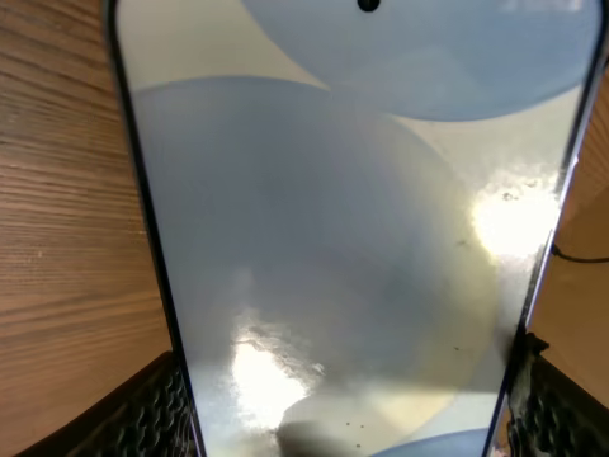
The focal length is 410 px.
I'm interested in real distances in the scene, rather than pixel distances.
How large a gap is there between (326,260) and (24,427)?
0.313m

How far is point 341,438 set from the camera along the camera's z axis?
102 millimetres

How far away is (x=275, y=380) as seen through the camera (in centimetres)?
9.1

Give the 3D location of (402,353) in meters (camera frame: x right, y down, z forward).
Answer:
(0.021, 0.027, 0.087)

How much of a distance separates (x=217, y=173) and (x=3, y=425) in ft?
0.995

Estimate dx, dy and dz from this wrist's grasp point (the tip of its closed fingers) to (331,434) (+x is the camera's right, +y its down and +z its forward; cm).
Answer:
(0.1, 1.7, 0.7)

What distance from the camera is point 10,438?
290mm

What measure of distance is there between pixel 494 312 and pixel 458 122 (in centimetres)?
4.0

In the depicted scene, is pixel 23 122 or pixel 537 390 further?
pixel 23 122

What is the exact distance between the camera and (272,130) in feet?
0.211

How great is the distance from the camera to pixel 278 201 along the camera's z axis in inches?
2.75

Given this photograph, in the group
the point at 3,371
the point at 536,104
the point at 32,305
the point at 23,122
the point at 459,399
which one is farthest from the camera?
the point at 3,371

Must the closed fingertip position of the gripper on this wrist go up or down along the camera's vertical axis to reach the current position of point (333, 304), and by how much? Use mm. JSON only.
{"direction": "up", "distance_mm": 19}

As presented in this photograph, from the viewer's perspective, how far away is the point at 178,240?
7.4 cm

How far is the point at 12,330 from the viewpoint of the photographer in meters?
0.216

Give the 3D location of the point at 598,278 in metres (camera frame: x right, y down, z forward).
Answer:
(0.524, 0.089, 0.695)

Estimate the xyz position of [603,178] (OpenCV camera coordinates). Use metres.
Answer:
(0.487, -0.082, 0.635)

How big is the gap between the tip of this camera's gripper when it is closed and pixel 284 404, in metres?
0.012

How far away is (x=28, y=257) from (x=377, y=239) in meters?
0.177

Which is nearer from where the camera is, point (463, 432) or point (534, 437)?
point (534, 437)

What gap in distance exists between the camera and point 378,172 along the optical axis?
0.218 ft

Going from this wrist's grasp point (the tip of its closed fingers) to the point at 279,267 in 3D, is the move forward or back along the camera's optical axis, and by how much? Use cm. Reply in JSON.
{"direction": "back", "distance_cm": 1.8}

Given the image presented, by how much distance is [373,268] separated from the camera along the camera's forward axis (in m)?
0.076

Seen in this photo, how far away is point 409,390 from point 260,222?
0.053 meters

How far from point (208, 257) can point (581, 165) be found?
23.37 inches

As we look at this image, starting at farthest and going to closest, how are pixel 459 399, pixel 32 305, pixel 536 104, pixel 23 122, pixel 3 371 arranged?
pixel 3 371, pixel 32 305, pixel 23 122, pixel 459 399, pixel 536 104

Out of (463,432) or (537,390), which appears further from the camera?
(463,432)
